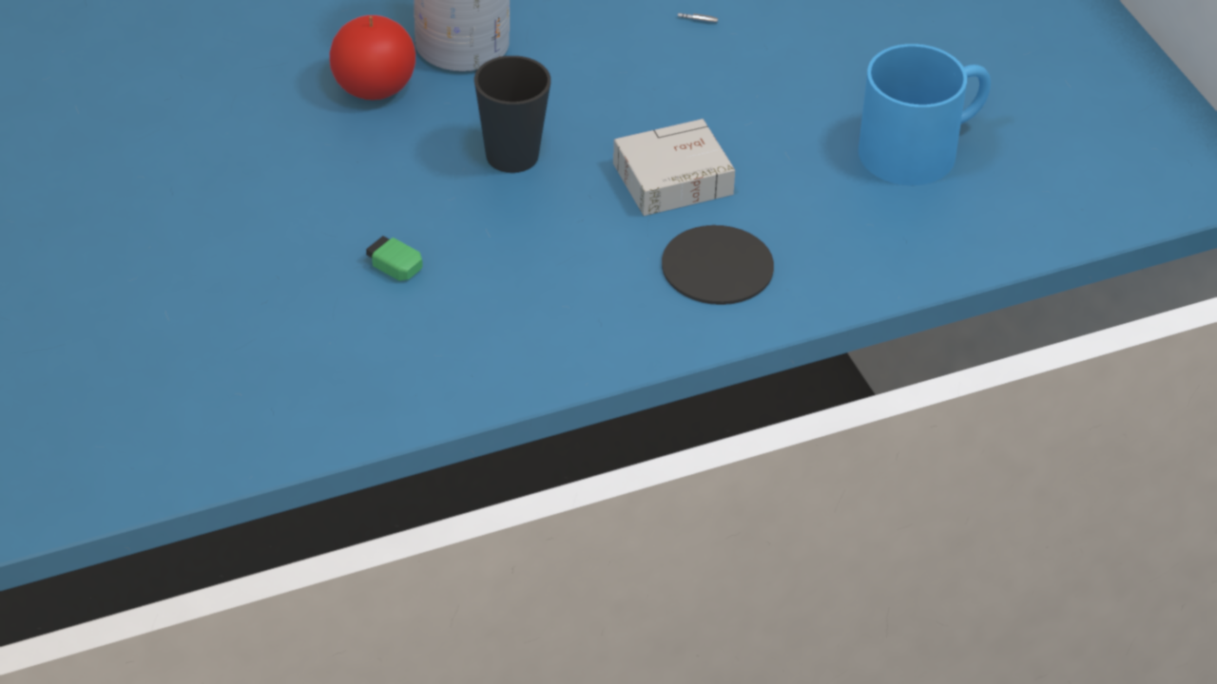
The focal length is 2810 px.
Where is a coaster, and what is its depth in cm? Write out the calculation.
Pixel: (717, 264)
Endpoints: (662, 265), (773, 265)
Size in pixels = 773 − 662 = 111 px
Actual size ≈ 9.3 cm
Depth = focal length × actual size / size in pixels = 2810 × 9.3 / 111 = 235.4 cm
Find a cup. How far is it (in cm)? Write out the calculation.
Pixel: (512, 110)
Endpoints: (512, 55), (512, 172)
Size in pixels = 172 − 55 = 117 px
Actual size ≈ 10.0 cm
Depth = focal length × actual size / size in pixels = 2810 × 10.0 / 117 = 240.2 cm
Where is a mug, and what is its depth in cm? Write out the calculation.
Pixel: (916, 112)
Endpoints: (886, 181), (940, 50)
Size in pixels = √((940 − 886)² + (181 − 50)²) = 142 px
Actual size ≈ 12.2 cm
Depth = focal length × actual size / size in pixels = 2810 × 12.2 / 142 = 241.4 cm
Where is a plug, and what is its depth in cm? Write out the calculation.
Pixel: (395, 257)
Endpoints: (371, 245), (418, 271)
Size in pixels = √((418 − 371)² + (271 − 245)²) = 54 px
Actual size ≈ 4.6 cm
Depth = focal length × actual size / size in pixels = 2810 × 4.6 / 54 = 239.4 cm
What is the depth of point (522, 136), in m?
2.383
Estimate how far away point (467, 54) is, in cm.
249.3
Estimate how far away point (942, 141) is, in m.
2.394
